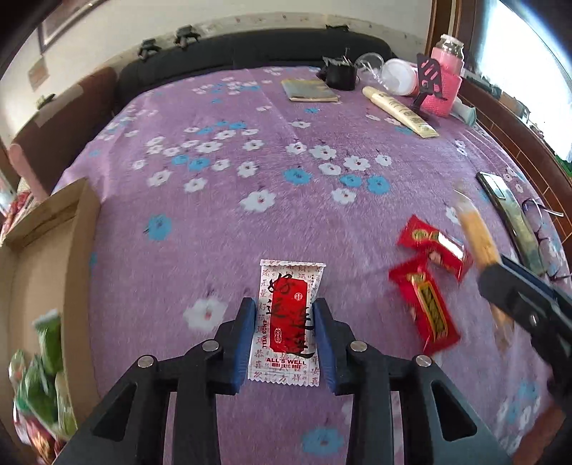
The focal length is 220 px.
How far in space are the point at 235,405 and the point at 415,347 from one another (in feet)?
0.378

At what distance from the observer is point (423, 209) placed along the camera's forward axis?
0.556 feet

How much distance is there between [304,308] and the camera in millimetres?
117

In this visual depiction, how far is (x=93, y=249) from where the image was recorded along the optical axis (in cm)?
14.9

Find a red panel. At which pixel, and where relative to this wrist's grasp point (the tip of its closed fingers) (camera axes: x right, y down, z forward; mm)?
(291, 283), offset (5, -14, -6)

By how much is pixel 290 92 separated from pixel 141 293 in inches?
13.80

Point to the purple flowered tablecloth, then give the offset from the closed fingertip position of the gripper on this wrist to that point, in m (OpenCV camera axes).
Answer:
(250, 161), offset (-0.030, -0.116, 0.068)

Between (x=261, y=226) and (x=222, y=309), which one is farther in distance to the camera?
(x=261, y=226)

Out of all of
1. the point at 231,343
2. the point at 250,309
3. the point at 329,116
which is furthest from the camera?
the point at 329,116

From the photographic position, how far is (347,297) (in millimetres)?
131

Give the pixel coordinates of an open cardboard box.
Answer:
(72,250)

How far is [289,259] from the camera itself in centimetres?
14.6

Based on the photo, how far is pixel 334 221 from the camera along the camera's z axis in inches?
6.34

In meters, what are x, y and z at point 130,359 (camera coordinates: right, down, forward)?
(-0.101, 0.075, 0.106)

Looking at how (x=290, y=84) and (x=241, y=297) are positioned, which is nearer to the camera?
(x=241, y=297)

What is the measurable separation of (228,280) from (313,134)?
187mm

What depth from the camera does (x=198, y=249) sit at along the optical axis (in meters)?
0.150

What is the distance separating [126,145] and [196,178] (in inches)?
7.05

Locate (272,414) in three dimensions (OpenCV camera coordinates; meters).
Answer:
(-0.005, 0.092, 0.095)

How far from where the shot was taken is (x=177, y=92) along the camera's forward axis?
13.65 inches
